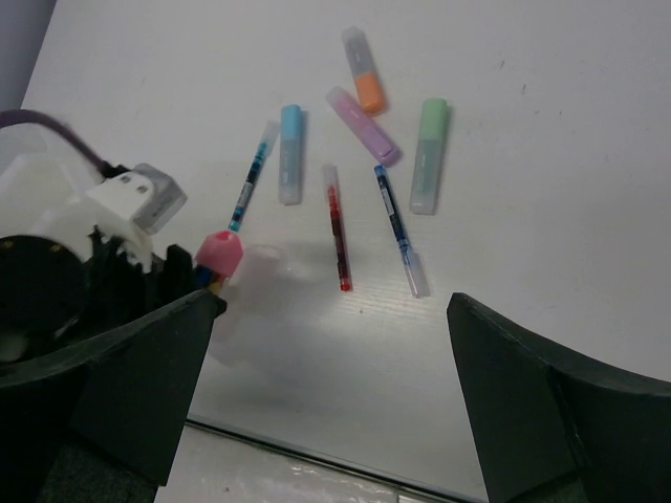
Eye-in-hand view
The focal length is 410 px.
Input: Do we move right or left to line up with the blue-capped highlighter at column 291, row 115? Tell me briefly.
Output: That's left.
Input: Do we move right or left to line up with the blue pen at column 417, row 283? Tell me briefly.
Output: That's right.
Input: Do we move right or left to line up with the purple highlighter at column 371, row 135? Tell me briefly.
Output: That's right.
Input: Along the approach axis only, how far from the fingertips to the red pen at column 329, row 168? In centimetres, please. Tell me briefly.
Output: I'd say 27.7 centimeters.
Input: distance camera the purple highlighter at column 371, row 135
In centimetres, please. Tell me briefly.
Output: Roughly 42.9 centimeters.
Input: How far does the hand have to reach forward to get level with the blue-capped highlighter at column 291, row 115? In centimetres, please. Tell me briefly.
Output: Roughly 33.8 centimeters ahead of the tips.
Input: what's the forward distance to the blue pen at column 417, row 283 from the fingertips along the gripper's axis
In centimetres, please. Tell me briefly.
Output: 14.3 centimeters from the fingertips.
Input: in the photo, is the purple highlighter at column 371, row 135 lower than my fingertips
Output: No.
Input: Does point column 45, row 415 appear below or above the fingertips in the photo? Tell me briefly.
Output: In the photo, point column 45, row 415 is below the fingertips.
